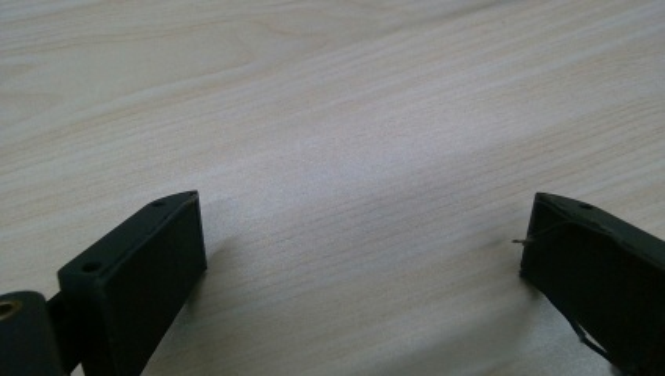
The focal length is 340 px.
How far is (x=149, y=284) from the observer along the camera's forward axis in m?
0.066

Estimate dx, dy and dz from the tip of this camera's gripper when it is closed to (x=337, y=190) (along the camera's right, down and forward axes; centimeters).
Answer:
(-0.8, -0.7, -0.1)

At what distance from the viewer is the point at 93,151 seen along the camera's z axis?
119 millimetres

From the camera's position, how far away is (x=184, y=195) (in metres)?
0.083

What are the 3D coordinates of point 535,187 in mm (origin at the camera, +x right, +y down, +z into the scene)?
(67, 0, 112)

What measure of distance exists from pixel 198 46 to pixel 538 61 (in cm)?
13.9

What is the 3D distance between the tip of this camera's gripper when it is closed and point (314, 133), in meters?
0.032

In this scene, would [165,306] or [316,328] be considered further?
[316,328]

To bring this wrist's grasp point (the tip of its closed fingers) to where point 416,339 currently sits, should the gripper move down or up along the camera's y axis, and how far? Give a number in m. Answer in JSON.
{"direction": "down", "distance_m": 0.034}

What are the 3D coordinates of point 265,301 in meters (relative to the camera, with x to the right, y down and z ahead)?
(-0.019, 0.033, 0.098)

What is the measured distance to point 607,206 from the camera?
0.359 feet

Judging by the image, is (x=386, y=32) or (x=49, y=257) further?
(x=386, y=32)

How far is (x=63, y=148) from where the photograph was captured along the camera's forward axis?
0.120 meters

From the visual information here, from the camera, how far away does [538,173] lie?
11.4 cm

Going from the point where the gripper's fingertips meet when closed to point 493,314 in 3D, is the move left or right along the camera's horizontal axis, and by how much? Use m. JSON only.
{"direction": "right", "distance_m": 0.036}

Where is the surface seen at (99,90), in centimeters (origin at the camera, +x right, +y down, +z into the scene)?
(-9.1, -3.8, 13.1)

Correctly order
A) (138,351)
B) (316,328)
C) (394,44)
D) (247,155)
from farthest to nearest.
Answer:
(394,44), (247,155), (316,328), (138,351)

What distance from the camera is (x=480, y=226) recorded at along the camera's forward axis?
107 mm

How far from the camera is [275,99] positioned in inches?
5.06

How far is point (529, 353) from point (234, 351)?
0.081 metres

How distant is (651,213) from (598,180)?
0.017m

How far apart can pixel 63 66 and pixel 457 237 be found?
0.165 meters

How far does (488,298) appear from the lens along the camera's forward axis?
98mm

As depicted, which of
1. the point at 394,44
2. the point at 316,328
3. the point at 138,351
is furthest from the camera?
the point at 394,44

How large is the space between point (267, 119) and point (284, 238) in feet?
0.150
